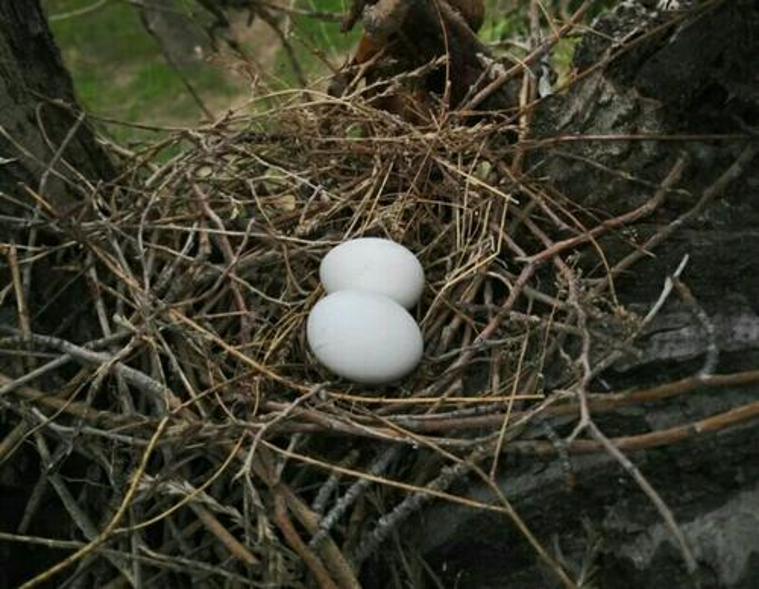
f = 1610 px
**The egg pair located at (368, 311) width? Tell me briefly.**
Best guess: 0.034 m.

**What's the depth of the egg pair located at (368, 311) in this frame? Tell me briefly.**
0.551 m from the camera.

